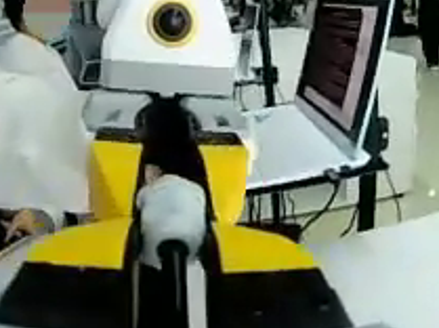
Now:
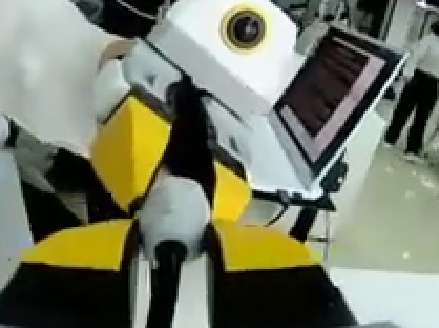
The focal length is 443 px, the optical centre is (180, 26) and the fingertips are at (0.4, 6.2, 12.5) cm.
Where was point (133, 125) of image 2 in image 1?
[99, 161]
